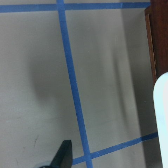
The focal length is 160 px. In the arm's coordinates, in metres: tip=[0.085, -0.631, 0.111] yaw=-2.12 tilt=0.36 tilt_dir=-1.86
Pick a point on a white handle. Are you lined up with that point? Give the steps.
White handle: at (166, 116)
Spot straight below the gripper: (92, 118)
Offset right in the image ≈ 0.024 m
Offset up in the image ≈ 0.032 m
Image right, in the arm's axes = (cos(yaw), sin(yaw)) = (cos(-2.12), sin(-2.12)) = (-0.522, -0.853)
Image up, in the arm's axes = (-sin(yaw), cos(yaw)) = (0.853, -0.522)
Move = offset right · image right + offset up · image up = 0.024 · (-0.522, -0.853) + 0.032 · (0.853, -0.522) = (0.015, -0.037) m
New position = tip + move = (0.085, -0.631) + (0.015, -0.037) = (0.100, -0.668) m
Distance to move = √(0.015² + (-0.037)²) = 0.040 m
Lined up (within 0.02 m)? 0.040 ≥ 0.02, so no
